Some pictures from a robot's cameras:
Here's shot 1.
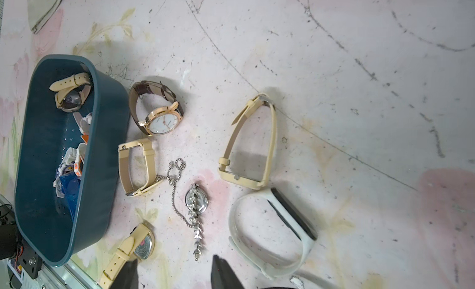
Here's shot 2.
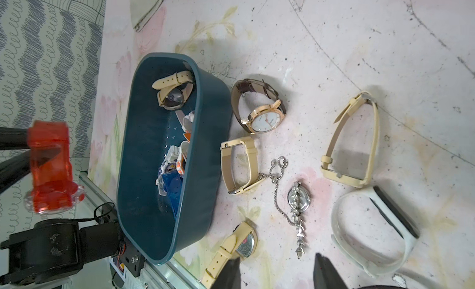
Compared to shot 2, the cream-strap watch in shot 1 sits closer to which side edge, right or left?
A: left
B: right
A: left
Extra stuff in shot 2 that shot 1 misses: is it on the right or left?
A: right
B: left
B: left
